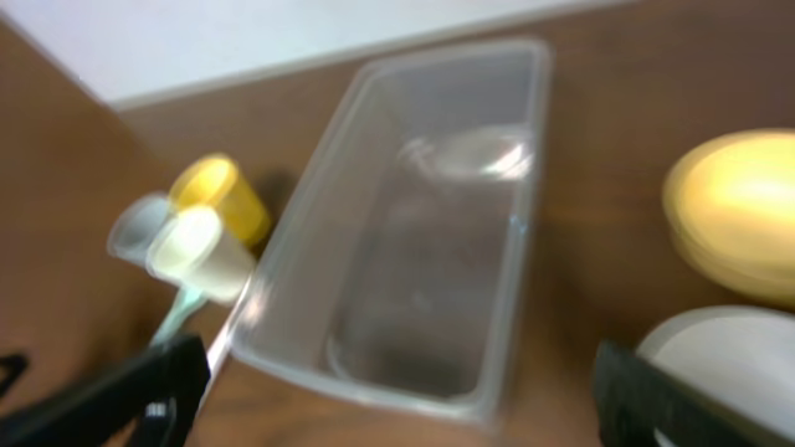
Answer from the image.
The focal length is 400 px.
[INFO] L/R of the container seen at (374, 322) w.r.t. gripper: Left
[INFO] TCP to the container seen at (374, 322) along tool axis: 21.5 centimeters
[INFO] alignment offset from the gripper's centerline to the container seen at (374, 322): Left 1.9 centimeters, then down 15.7 centimeters
